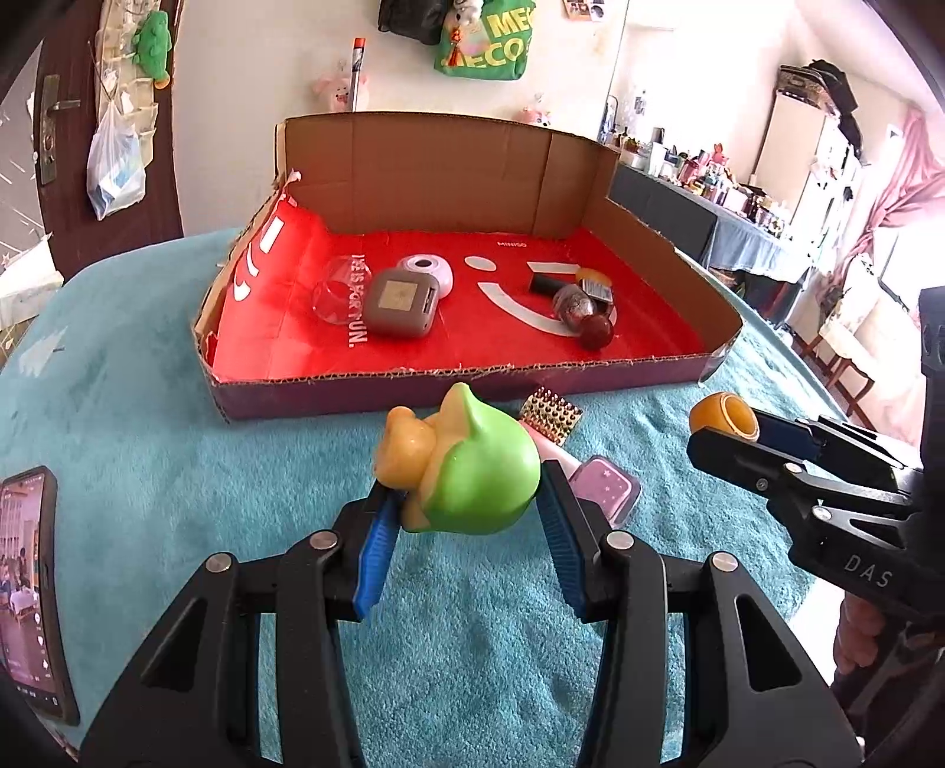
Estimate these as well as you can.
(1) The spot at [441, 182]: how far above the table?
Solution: 2.4 inches.
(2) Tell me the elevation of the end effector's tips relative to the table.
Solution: 1.8 inches.
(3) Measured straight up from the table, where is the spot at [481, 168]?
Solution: 3.2 inches.
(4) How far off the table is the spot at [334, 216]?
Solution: 0.9 inches.
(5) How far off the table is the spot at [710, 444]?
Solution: 2.8 inches.
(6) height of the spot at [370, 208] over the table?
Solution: 1.1 inches.
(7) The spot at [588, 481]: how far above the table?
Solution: 0.7 inches.
